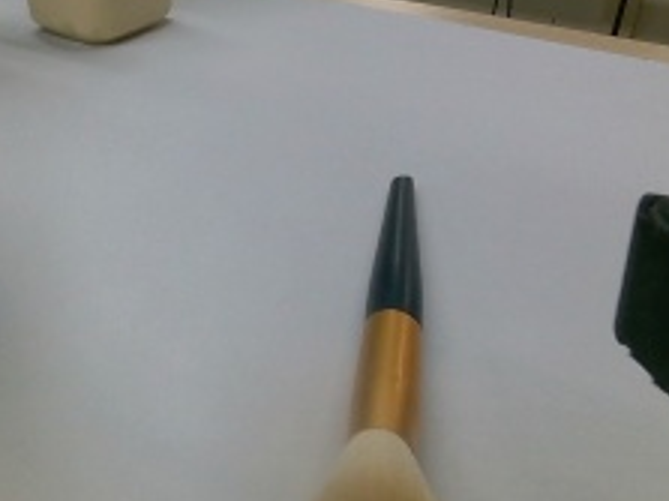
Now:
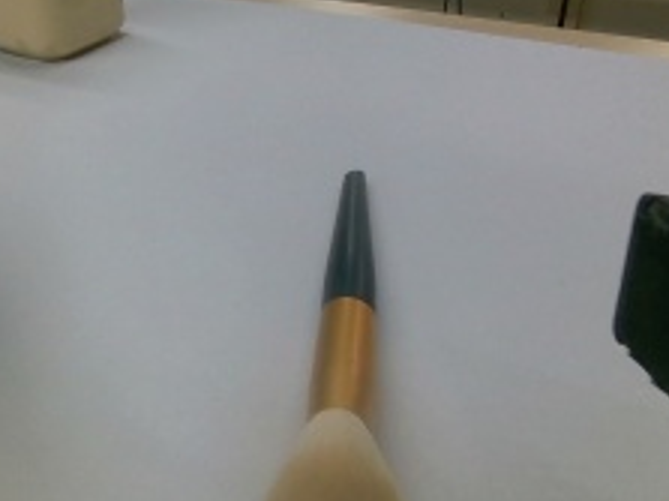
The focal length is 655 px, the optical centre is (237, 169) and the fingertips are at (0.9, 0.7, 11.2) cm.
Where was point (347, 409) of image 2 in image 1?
[391, 429]
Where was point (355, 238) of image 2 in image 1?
[402, 247]
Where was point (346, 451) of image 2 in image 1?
[390, 476]
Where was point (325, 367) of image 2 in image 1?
[368, 382]
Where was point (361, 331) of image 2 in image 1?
[406, 346]
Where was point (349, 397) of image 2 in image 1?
[393, 415]
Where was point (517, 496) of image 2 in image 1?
out of view
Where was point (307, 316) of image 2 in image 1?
[348, 326]
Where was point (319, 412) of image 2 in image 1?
[362, 431]
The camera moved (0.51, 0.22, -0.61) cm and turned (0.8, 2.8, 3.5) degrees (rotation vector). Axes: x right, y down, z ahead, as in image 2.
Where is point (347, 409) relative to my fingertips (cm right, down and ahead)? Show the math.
In image 1: (391, 429)
Lens distortion: small
With the camera's turn undone = (391, 429) rotated by (-0.8, -2.8, -3.5) degrees = (374, 428)
Shift in x = 374 − 347 = 27 px
Pixels from centre = 374 − 237 = 137 px
Depth = (focal length × move right − pixels from centre × move ahead) ÷ shift = (655 × 0.51 − 137 × (-0.61)) ÷ 27 = (334.05 − (-83.57)) ÷ 27 = 417.62 ÷ 27 = 15.5 cm
Right of the camera = (x − centre x) × depth ÷ focal length = (347 − 237) × 15.5 ÷ 655 = 2.6 cm
Down from the camera = (y − centre y) × depth ÷ focal length = (409 − 169) × 15.5 ÷ 655 = 5.7 cm
Offset = (right, down, depth) − fingertips = (2.6, 5.7, 15.5) − (0.9, 0.7, 11.2) = (1.7, 5.0, 4.3) cm
Between the fingers? no
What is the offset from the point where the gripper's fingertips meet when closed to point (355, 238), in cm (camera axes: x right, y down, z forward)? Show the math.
In image 1: (402, 247)
Lens distortion: small
With the camera's turn undone = (402, 247) rotated by (-0.8, -2.8, -3.5) degrees = (373, 246)
Shift in x = 373 − 355 = 18 px
Pixels from centre = 373 − 237 = 136 px
Depth = (focal length × move right − pixels from centre × move ahead) ÷ shift = (655 × 0.51 − 136 × (-0.61)) ÷ 18 = (334.05 − (-82.96)) ÷ 18 = 417.01 ÷ 18 = 23.2 cm
Right of the camera = (x − centre x) × depth ÷ focal length = (355 − 237) × 23.2 ÷ 655 = 4.2 cm
Down from the camera = (y − centre y) × depth ÷ focal length = (238 − 169) × 23.2 ÷ 655 = 2.4 cm
Offset = (right, down, depth) − fingertips = (4.2, 2.4, 23.2) − (0.9, 0.7, 11.2) = (3.3, 1.7, 12.0) cm
Between the fingers? no
